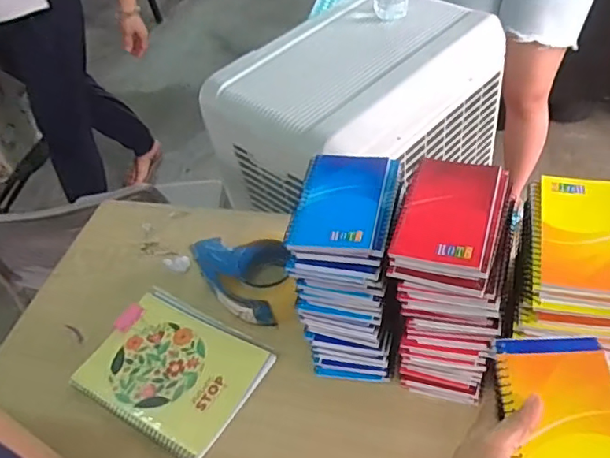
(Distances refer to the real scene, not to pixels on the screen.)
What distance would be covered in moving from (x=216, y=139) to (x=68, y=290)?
1.215 ft

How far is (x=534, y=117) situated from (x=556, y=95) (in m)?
0.905

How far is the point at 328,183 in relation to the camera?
22.87 inches

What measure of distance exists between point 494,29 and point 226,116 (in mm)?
525

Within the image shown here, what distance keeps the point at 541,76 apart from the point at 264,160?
3.841 ft

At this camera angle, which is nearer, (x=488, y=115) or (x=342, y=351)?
(x=342, y=351)

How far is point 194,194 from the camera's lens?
5.357 ft

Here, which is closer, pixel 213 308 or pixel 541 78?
pixel 213 308

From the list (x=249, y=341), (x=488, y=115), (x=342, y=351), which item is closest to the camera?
(x=342, y=351)

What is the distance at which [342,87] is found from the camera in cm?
95.3

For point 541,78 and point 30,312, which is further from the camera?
point 541,78

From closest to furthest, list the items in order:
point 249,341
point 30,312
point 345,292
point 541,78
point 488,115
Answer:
point 345,292 → point 249,341 → point 30,312 → point 488,115 → point 541,78

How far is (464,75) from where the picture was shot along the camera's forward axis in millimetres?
989

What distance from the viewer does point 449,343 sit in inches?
22.21

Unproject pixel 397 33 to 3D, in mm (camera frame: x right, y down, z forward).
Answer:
(178, -369, 1031)

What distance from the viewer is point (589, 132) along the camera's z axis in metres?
2.508

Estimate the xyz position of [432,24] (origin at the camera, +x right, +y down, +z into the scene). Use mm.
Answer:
(244, -385, 1023)

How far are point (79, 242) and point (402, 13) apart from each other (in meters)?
0.714

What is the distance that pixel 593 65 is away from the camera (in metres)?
2.420

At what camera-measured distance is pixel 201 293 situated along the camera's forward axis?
828mm

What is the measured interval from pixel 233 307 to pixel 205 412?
0.145 metres

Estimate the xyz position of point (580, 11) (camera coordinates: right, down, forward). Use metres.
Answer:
(0.821, -0.646, 1.564)

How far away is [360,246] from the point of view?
1.685ft
